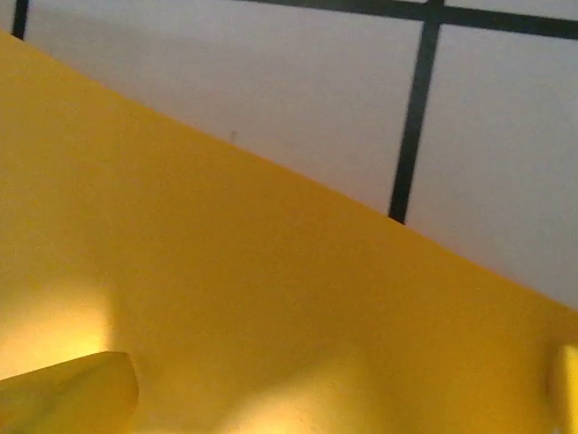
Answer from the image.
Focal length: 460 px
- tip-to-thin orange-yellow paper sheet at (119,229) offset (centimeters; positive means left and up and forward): 5, 2, 3
